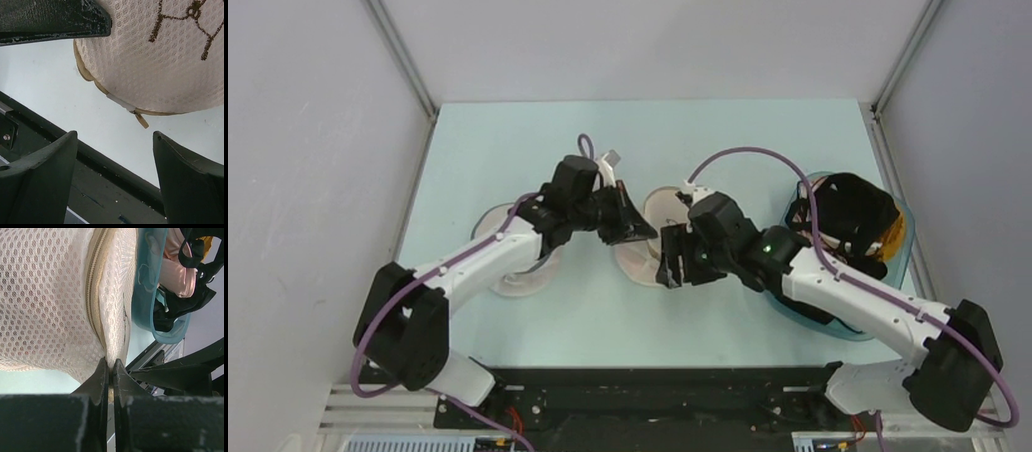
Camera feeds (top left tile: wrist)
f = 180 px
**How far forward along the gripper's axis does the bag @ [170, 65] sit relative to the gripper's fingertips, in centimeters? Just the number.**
2.5

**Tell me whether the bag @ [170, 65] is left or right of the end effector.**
right

